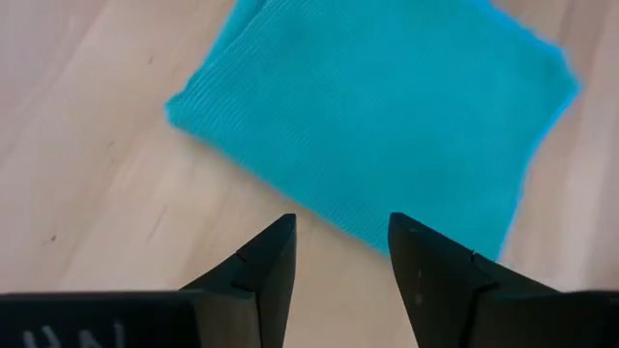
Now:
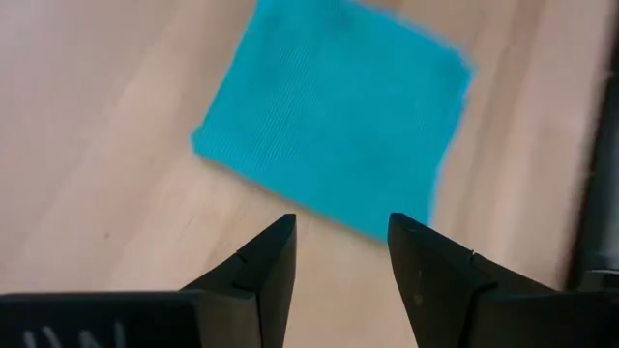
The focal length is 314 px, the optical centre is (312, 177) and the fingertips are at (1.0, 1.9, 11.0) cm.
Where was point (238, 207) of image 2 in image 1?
[224, 198]
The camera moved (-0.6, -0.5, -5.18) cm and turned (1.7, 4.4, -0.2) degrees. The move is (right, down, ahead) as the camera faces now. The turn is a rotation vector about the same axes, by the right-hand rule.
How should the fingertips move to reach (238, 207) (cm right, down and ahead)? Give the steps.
In image 1: (224, 198)
Lens distortion: small
With the camera's turn undone = (224, 198) rotated by (-1.7, -4.4, 0.2) degrees = (197, 208)
Disparity in x = 197 − 238 = -41 px
Pixels from centre = 197 − 312 = -115 px
Depth = (focal length × move right − pixels from centre × move ahead) / disparity = (314 × (-0.6) − (-115) × (-5.18)) / (-41) = (-188.4 − 595.7) / (-41) = -784.1 / (-41) = 19.1 cm
Right of the camera = (x − centre x) × depth / focal length = (238 − 312) × 19.1 / 314 = -4.5 cm
Down from the camera = (y − centre y) × depth / focal length = (207 − 177) × 19.1 / 314 = 1.8 cm
Offset = (right, down, depth) − fingertips = (-4.5, 1.8, 19.1) − (1.0, 1.9, 11.0) = (-5.5, -0.1, 8.1) cm
Is that point where the fingertips would close? no
